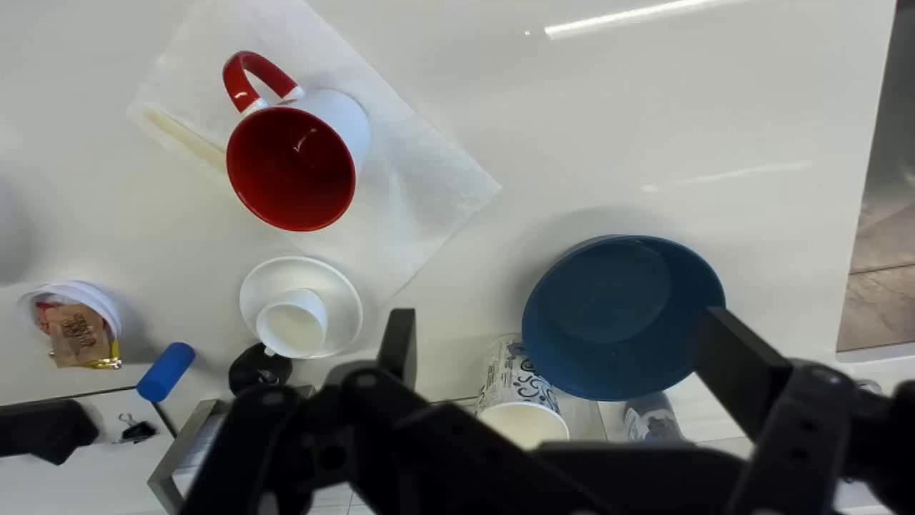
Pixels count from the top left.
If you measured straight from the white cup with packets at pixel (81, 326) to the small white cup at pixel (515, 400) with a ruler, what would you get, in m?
roughly 0.436 m
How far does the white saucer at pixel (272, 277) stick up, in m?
roughly 0.023 m
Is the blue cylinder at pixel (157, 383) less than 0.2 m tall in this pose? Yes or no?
yes
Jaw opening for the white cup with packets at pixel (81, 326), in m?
roughly 0.095 m
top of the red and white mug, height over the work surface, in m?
roughly 0.103 m
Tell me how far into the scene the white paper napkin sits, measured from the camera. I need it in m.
roughly 0.472 m
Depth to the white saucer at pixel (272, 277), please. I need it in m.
roughly 0.505 m
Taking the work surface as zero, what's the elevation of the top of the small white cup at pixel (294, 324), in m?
roughly 0.055 m
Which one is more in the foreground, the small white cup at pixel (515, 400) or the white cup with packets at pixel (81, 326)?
the small white cup
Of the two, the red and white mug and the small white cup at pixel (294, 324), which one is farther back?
the small white cup
